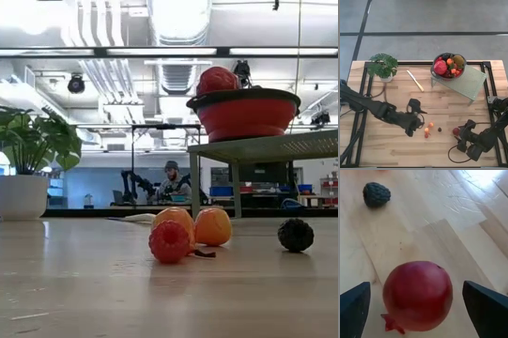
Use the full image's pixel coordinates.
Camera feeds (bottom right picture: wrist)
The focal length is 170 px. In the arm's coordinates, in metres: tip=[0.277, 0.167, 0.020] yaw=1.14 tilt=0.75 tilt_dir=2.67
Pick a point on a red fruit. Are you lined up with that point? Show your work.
Red fruit: at (418, 295)
Where the gripper would land if lowered straight down: (421, 290)
Gap right in the image: about -0.003 m
Gap up in the image: about -0.005 m
Image right, in the arm's axes = (cos(yaw), sin(yaw)) = (cos(1.14), sin(1.14)) = (0.418, 0.909)
Image up, in the arm's axes = (-sin(yaw), cos(yaw)) = (-0.909, 0.418)
Move = gap right * image right + gap up * image up = -0.003 * (0.418, 0.909) + (-0.005) * (-0.909, 0.418) = (0.003, -0.005) m
Target = tip + move = (0.277, 0.167) + (0.003, -0.005) = (0.280, 0.162) m
Distance to move = sqrt(0.003^2 + (-0.005)^2) = 0.006 m
Lined up (within 0.02 m)? 0.006 < 0.02, so yes
